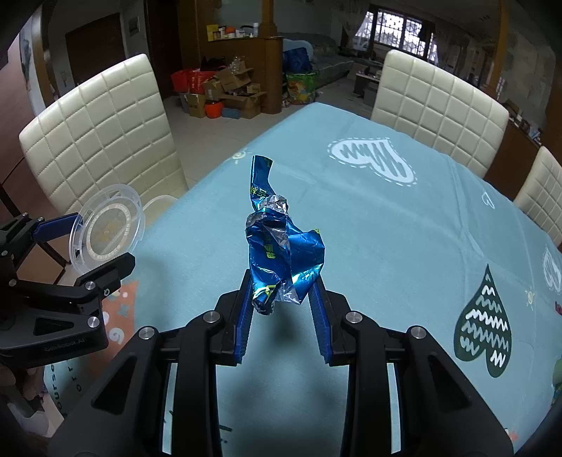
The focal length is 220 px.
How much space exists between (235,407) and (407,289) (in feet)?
0.692

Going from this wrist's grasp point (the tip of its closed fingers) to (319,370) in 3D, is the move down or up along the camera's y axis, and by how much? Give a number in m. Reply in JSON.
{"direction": "down", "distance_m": 0.091}

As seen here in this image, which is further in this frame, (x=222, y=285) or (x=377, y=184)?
(x=377, y=184)

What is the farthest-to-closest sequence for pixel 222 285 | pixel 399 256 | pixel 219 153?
pixel 219 153 → pixel 399 256 → pixel 222 285

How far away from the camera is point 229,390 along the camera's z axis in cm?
14.4

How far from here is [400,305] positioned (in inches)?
7.62

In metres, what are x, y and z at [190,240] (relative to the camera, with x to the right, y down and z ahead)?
(-0.105, 0.018, 0.238)

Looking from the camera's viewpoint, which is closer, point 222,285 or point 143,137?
point 222,285

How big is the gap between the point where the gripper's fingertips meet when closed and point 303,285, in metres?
0.033

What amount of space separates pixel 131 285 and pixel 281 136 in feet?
1.119

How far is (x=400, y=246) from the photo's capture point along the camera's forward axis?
0.781ft

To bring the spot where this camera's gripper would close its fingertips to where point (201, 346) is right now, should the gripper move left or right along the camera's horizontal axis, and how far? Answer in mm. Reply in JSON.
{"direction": "left", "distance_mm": 27}

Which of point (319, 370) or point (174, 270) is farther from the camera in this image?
point (174, 270)

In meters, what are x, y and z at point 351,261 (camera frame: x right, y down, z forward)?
(0.078, 0.039, 0.227)

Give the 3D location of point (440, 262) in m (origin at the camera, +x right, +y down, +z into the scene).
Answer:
(0.209, 0.048, 0.223)

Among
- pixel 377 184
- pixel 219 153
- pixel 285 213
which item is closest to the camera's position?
pixel 285 213

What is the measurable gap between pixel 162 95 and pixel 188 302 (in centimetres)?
379.9

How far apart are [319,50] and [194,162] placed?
3.710m

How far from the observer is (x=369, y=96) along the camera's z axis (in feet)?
7.999

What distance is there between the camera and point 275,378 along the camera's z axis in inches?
6.05

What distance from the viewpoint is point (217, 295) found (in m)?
0.200

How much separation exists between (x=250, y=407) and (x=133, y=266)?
0.494ft

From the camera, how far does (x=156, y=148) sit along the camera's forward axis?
50.7 centimetres

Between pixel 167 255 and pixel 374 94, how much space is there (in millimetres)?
3176

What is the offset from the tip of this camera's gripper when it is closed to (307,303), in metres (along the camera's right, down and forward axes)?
(0.025, 0.038, 0.069)

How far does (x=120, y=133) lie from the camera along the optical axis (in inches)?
15.59

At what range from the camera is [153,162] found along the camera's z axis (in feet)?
1.717
